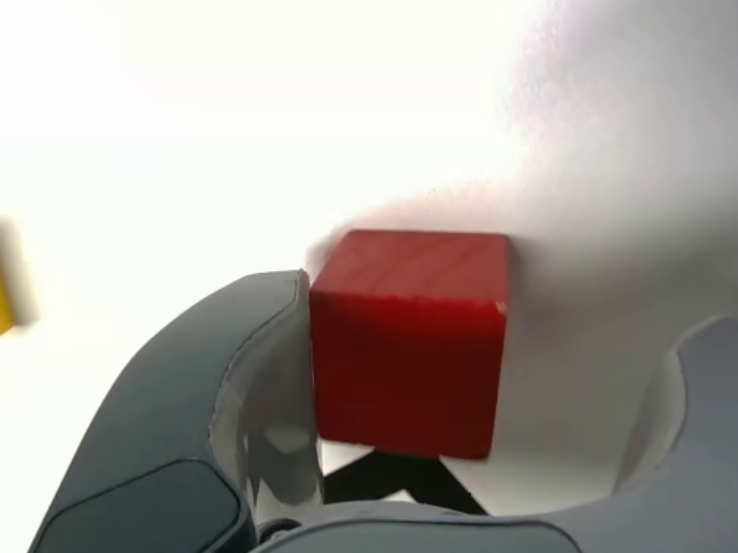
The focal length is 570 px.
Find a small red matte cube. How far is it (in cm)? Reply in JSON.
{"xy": [410, 305], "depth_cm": 11.1}
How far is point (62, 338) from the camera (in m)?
0.206
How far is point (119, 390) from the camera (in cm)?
8.9
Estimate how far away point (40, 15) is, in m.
0.152
